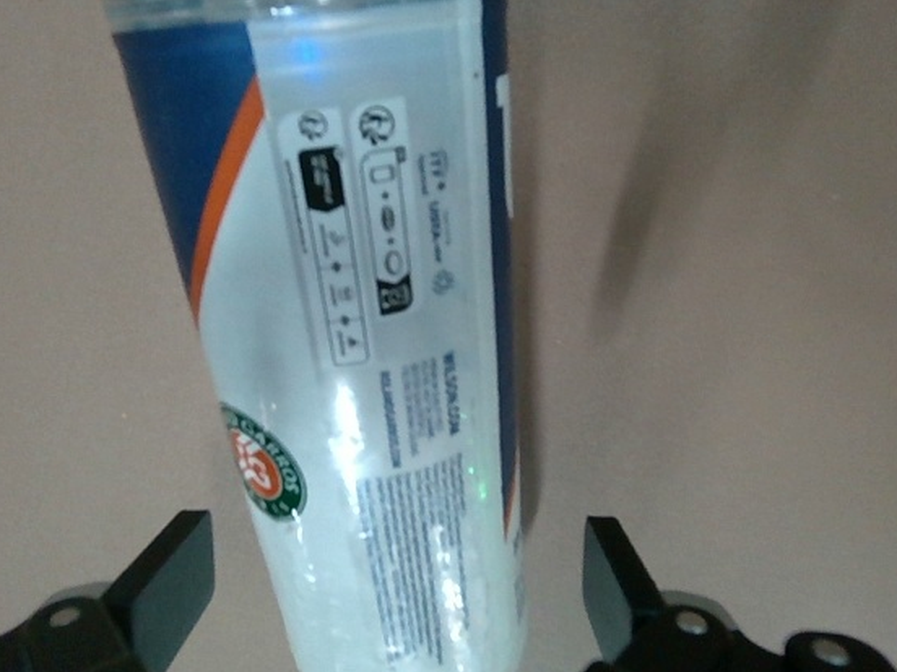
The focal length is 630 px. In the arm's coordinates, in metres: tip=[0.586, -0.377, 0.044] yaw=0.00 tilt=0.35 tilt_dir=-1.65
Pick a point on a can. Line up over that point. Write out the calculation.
Can: at (320, 85)
Where the gripper would land: (399, 553)
Offset right in the image ≈ -0.004 m
Offset up in the image ≈ 0.117 m
Image right, in the arm's axes = (cos(yaw), sin(yaw)) = (cos(0.00), sin(0.00)) = (1.000, 0.000)
Image up, in the arm's axes = (-sin(yaw), cos(yaw)) = (0.000, 1.000)
Move = offset right · image right + offset up · image up = -0.004 · (1.000, 0.000) + 0.117 · (0.000, 1.000) = (-0.004, 0.117) m
Target = tip + move = (0.586, -0.377) + (-0.004, 0.117) = (0.582, -0.260) m
Distance to move = √((-0.004)² + 0.117²) = 0.117 m
Lined up before moving (within 0.02 m)? 0.117 ≥ 0.02, so no
